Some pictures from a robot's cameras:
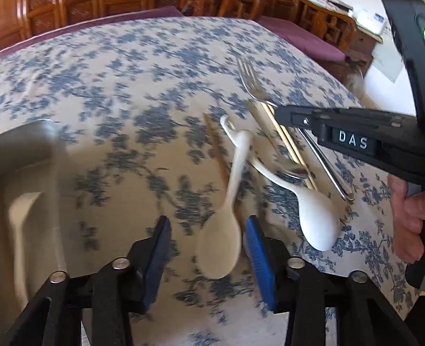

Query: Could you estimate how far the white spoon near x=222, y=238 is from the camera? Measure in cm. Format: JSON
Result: {"answer_cm": 17.3}
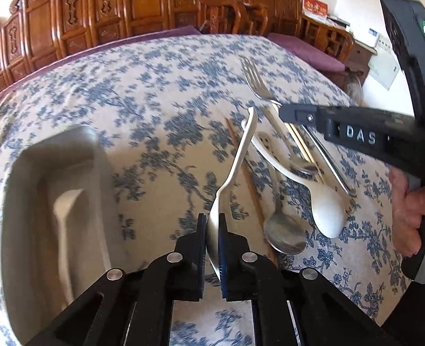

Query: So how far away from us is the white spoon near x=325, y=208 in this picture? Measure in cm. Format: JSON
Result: {"answer_cm": 16.8}
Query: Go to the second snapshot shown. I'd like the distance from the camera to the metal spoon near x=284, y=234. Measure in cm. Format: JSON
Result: {"answer_cm": 16.4}
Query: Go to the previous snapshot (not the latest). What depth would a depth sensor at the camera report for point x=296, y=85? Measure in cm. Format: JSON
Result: {"answer_cm": 35.8}
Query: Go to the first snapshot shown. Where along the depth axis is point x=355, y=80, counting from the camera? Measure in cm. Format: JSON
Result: {"answer_cm": 134.9}
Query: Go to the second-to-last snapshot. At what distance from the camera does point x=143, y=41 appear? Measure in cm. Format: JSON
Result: {"answer_cm": 38.6}
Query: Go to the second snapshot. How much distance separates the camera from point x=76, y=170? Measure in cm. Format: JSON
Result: {"answer_cm": 19.4}
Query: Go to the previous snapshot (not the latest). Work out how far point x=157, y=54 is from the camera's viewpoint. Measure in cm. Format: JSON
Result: {"answer_cm": 35.3}
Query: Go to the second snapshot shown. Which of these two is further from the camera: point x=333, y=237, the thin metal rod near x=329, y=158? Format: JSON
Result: {"answer": "thin metal rod near x=329, y=158"}
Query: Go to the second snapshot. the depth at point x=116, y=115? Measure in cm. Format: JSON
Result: {"answer_cm": 26.1}
